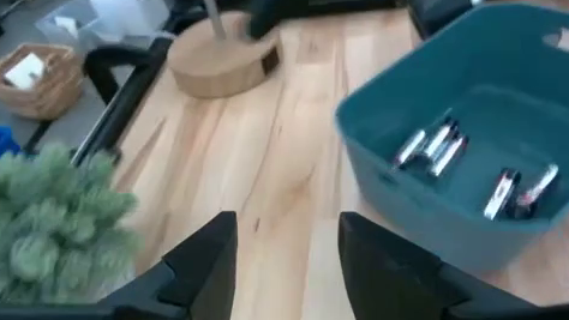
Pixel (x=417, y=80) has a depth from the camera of 12.6 inches.
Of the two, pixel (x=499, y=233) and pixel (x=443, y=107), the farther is pixel (x=443, y=107).
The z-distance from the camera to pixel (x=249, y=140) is 15.0 inches.
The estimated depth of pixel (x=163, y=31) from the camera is 21.1 inches.
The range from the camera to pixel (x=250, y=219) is 12.5 inches.
